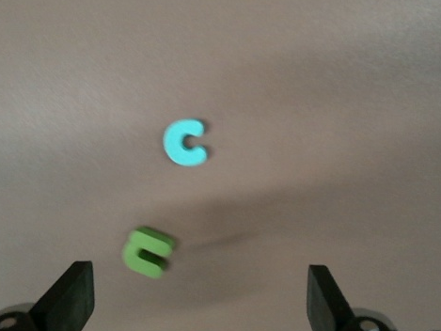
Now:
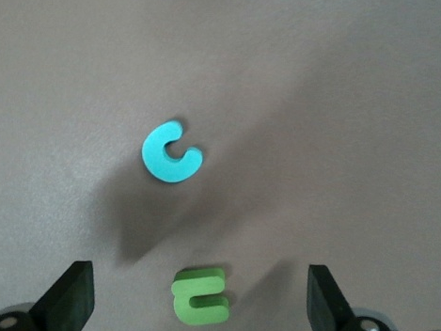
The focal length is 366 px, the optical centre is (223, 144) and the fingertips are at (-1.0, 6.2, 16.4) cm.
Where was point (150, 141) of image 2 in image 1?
[174, 128]
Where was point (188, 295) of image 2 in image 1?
[140, 246]
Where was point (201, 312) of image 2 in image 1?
[142, 263]
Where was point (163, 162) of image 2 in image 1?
[177, 146]
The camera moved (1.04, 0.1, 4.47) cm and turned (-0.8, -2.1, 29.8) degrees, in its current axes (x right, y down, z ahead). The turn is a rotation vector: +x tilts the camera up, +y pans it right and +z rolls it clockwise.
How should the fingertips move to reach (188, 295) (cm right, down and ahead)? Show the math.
Match in image 1: (140, 246)
Lens distortion: small
Without the rotation = (140, 246) rotated by (0.8, 2.1, -29.8) degrees = (213, 264)
Parallax in y = 264 - 295 = -31 px
Pixels from centre = 264 - 144 = 120 px
Depth = (focal length * move down - pixels from centre * move ahead) / parallax = (366 * 0.1 - 120 * 4.47) / (-31) = (36.6 - 536.4) / (-31) = -499.8 / (-31) = 16.1 cm
Right of the camera = (x - centre x) * depth / focal length = (188 - 223) * 16.1 / 366 = -1.5 cm
Down from the camera = (y - centre y) * depth / focal length = (295 - 144) * 16.1 / 366 = 6.6 cm
Offset = (right, down, depth) - fingertips = (-1.5, 6.6, 16.1) - (-1.0, 6.2, 16.4) = (-0.5, 0.4, -0.3) cm
Between the fingers? yes
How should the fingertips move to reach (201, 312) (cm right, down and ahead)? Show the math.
Match in image 1: (142, 263)
Lens distortion: small
Without the rotation = (142, 263) rotated by (0.8, 2.1, -29.8) degrees = (223, 278)
Parallax in y = 278 - 312 = -34 px
Pixels from centre = 278 - 144 = 134 px
Depth = (focal length * move down - pixels from centre * move ahead) / parallax = (366 * 0.1 - 134 * 4.47) / (-34) = (36.6 - 598.98) / (-34) = -562.38 / (-34) = 16.5 cm
Right of the camera = (x - centre x) * depth / focal length = (201 - 223) * 16.5 / 366 = -1.0 cm
Down from the camera = (y - centre y) * depth / focal length = (312 - 144) * 16.5 / 366 = 7.6 cm
Offset = (right, down, depth) - fingertips = (-1.0, 7.6, 16.5) - (-1.0, 6.2, 16.4) = (0.0, 1.4, 0.1) cm
Between the fingers? maybe
